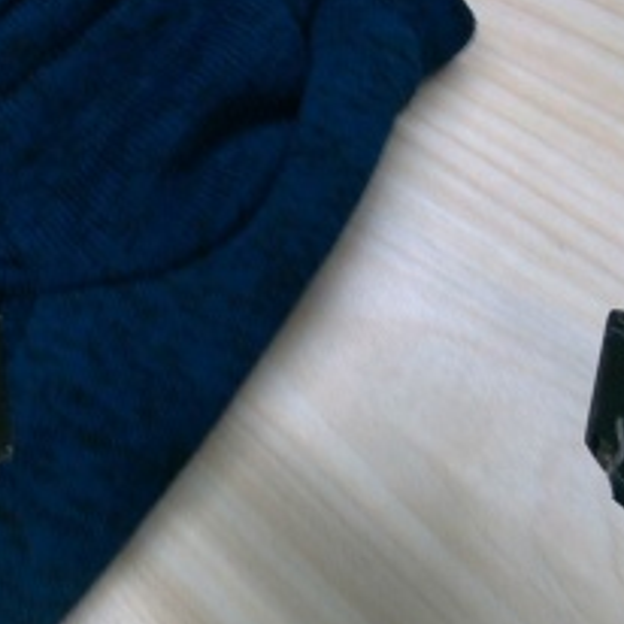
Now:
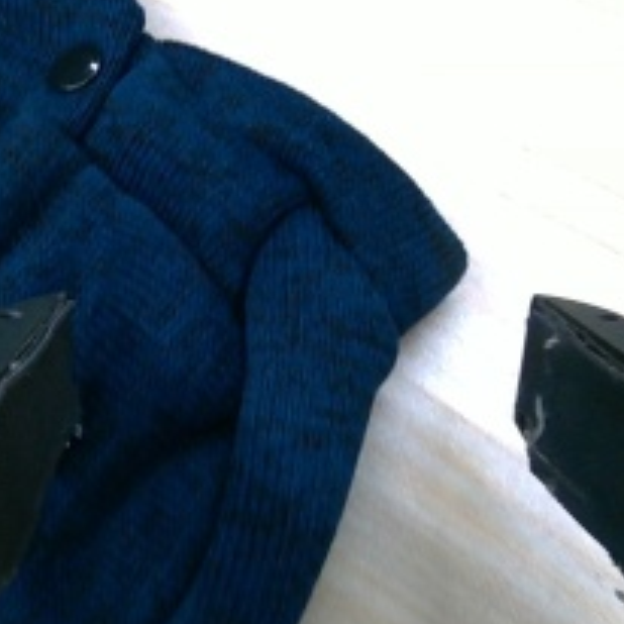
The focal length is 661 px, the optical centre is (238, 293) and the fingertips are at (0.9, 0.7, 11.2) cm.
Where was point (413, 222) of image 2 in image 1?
out of view
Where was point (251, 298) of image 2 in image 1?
[316, 18]
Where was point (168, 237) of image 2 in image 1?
out of view
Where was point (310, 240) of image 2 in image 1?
out of view
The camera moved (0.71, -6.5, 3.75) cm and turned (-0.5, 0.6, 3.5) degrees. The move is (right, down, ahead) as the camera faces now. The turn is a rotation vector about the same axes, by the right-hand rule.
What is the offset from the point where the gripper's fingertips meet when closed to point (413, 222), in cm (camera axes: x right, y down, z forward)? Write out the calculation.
Match in image 1: out of view, so can't triangulate
Depth ~ 12.8 cm
Right of the camera = (x - centre x) * depth / focal length = (413 - 238) * 12.8 / 661 = 3.4 cm
Down from the camera = (y - centre y) * depth / focal length = (222 - 293) * 12.8 / 661 = -1.4 cm
Offset = (right, down, depth) - fingertips = (3.4, -1.4, 12.8) - (0.9, 0.7, 11.2) = (2.5, -2.1, 1.6) cm
Is that point where the fingertips would close? no
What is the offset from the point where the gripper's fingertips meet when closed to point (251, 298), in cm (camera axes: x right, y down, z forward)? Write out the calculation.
Match in image 1: (316, 18)
Lens distortion: small
Corrected for the turn = (316, 18) rotated by (0.5, -0.6, -3.5) degrees = (292, 7)
Shift in y = 7 - 298 = -291 px
Pixels from centre = 7 - 293 = -286 px
Depth = (focal length * move down - pixels from centre * move ahead) / shift = (661 * (-6.5) - (-286) * 3.75) / (-291) = (-4296.5 - (-1072.5)) / (-291) = -3224 / (-291) = 11.1 cm
Right of the camera = (x - centre x) * depth / focal length = (251 - 238) * 11.1 / 661 = 0.2 cm
Down from the camera = (y - centre y) * depth / focal length = (298 - 293) * 11.1 / 661 = 0.1 cm
Offset = (right, down, depth) - fingertips = (0.2, 0.1, 11.1) - (0.9, 0.7, 11.2) = (-0.7, -0.6, -0.1) cm
Is that point where the fingertips would close? yes
